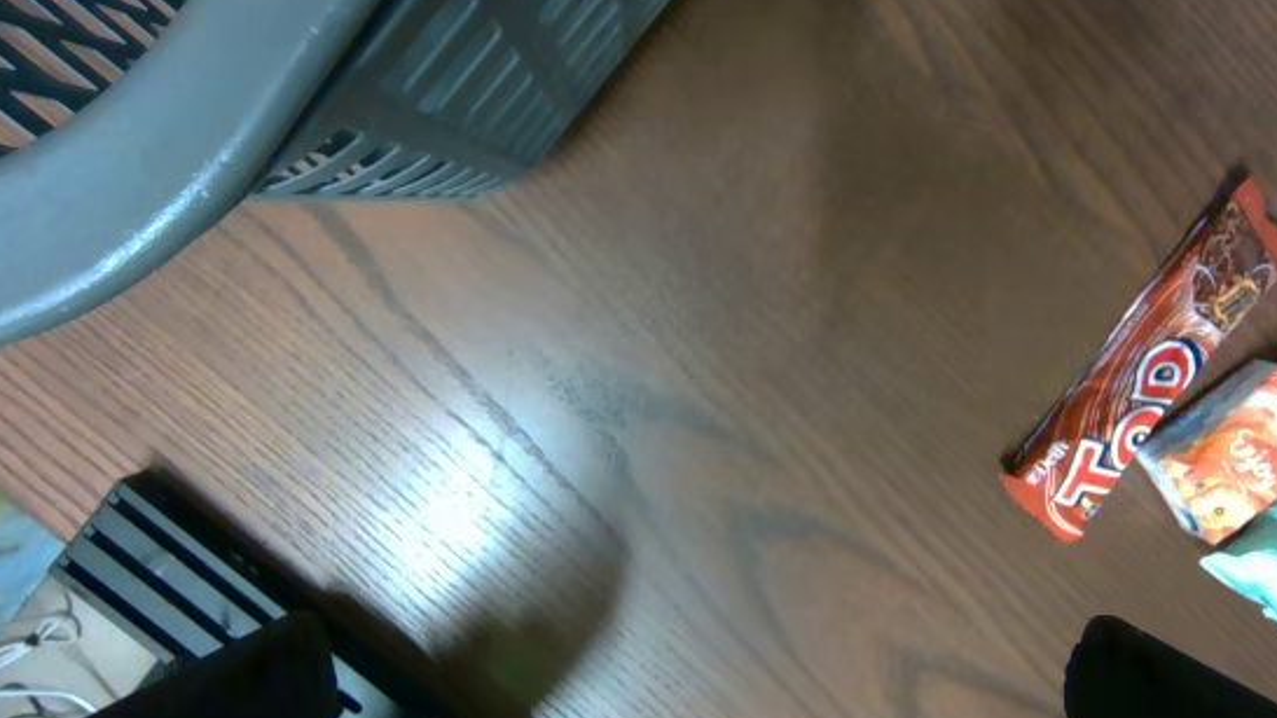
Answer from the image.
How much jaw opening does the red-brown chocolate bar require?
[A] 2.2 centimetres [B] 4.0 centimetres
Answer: B
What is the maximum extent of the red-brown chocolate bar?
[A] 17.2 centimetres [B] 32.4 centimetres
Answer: A
